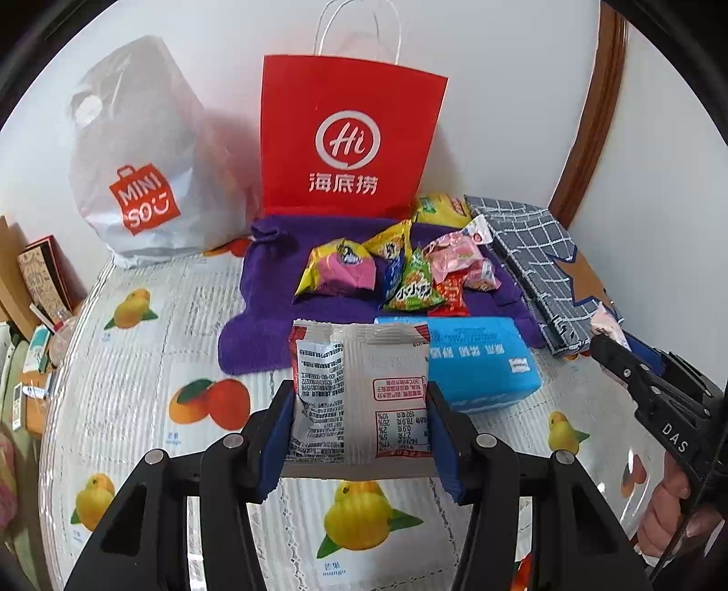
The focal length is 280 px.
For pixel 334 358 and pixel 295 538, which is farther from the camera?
pixel 295 538

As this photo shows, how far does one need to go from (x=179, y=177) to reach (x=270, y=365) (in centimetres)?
24.6

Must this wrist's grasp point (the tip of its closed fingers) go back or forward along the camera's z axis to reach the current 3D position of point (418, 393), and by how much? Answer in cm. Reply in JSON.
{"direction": "back", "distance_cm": 2.5}

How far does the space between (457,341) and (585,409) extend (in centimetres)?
23.9

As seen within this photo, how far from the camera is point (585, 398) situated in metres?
0.276

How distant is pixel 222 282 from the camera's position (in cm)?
32.2

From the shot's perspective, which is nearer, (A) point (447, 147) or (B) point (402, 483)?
(B) point (402, 483)

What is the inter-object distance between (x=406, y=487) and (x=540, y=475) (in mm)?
169

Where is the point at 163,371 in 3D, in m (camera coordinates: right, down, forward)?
(-0.199, 0.057, 0.230)

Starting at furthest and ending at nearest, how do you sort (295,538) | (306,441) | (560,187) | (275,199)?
(560,187)
(275,199)
(295,538)
(306,441)

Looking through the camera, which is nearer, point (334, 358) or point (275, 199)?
point (334, 358)

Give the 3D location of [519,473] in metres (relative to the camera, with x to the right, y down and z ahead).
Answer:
(0.044, 0.043, 0.059)

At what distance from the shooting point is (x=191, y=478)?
6.2 centimetres

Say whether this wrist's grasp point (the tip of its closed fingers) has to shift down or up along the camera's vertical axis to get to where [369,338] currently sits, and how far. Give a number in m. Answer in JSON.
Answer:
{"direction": "up", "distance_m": 0.025}

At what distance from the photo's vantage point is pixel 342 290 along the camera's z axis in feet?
1.013

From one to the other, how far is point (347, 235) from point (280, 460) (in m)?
0.361

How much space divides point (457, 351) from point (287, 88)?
0.341 metres

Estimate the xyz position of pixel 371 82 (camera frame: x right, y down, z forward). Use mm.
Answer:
(15, -280, 249)

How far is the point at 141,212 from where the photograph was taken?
26.0 centimetres

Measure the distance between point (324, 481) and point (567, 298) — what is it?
1.507ft

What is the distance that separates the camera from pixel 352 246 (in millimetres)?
318

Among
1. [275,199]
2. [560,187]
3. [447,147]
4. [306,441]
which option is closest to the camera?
[306,441]

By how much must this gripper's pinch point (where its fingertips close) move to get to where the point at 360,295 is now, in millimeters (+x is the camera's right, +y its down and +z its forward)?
(2, -59, 204)

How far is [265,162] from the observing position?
31.2 cm

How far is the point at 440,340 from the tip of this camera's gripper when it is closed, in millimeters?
124

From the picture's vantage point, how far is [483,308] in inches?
13.63

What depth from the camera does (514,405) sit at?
0.866 feet
